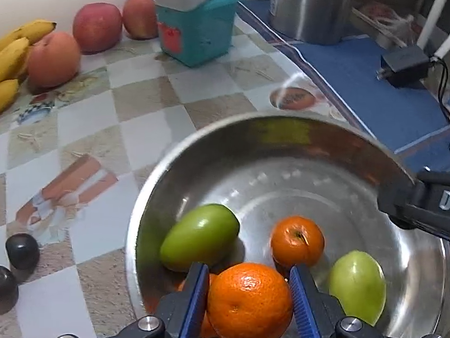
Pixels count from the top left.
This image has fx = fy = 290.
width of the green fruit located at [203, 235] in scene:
3.6 centimetres.
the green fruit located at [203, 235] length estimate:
5.4 centimetres.
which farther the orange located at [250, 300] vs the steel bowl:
The steel bowl.
